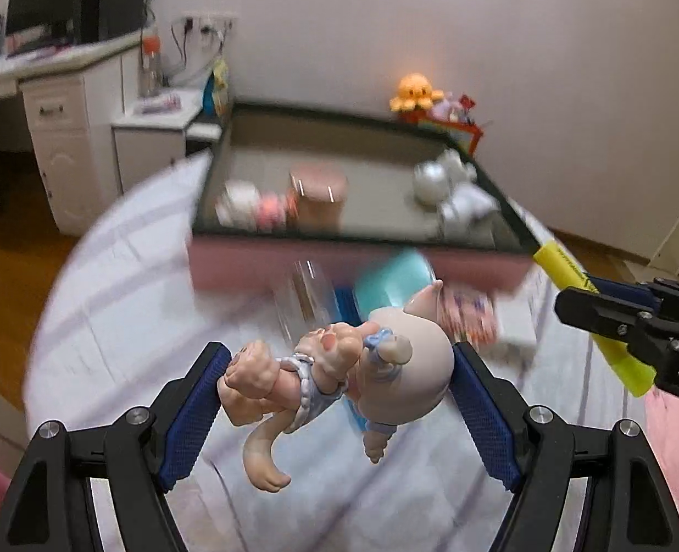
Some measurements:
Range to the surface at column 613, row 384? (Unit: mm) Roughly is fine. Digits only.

235

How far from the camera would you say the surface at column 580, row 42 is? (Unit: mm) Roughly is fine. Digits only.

1016

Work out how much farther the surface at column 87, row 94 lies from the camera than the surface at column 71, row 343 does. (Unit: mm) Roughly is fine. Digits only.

548

